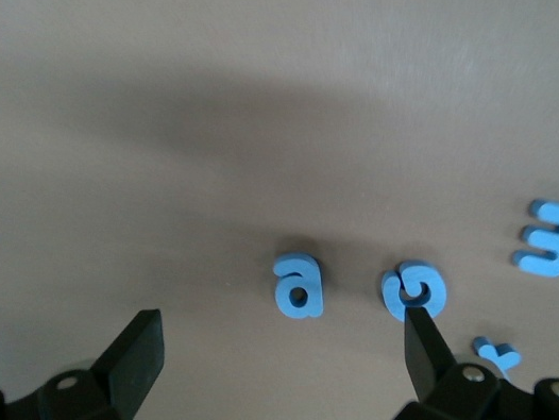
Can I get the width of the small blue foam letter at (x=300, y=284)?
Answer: Approximately 2.2 centimeters
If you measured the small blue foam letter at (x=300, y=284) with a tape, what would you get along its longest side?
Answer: Approximately 3.5 centimeters
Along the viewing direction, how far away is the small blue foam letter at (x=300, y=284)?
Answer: Approximately 20.5 centimeters
